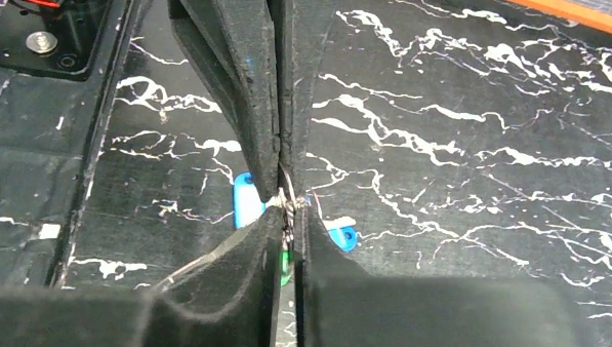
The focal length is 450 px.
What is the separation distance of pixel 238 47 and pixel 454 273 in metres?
0.27

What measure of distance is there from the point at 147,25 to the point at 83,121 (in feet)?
0.33

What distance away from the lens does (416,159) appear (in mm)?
366

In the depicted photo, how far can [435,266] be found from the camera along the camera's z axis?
326 millimetres

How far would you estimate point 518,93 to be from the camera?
43.2cm

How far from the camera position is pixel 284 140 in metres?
0.14

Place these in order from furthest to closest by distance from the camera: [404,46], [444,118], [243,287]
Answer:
1. [404,46]
2. [444,118]
3. [243,287]

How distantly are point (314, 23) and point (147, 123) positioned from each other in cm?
23.0

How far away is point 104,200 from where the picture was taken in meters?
0.29

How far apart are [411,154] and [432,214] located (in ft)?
0.17

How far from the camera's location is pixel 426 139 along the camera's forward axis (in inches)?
14.89

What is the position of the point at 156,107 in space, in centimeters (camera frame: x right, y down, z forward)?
(-11.1, -4.9, 33.0)

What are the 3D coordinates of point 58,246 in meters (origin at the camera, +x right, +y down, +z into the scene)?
(-0.151, 0.045, 0.274)

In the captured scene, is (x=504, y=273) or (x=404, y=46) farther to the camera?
(x=404, y=46)

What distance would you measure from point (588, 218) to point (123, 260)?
1.232ft

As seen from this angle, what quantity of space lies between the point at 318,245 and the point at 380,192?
246 millimetres

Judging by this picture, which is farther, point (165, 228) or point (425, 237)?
point (425, 237)

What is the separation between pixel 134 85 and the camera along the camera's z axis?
0.33 metres

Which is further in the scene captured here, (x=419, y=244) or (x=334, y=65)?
(x=334, y=65)

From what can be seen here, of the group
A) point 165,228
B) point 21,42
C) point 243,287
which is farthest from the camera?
point 21,42

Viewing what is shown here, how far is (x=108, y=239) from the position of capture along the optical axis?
0.920ft

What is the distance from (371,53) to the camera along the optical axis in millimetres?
409

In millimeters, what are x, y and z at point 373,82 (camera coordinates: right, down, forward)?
(60, -81, 392)
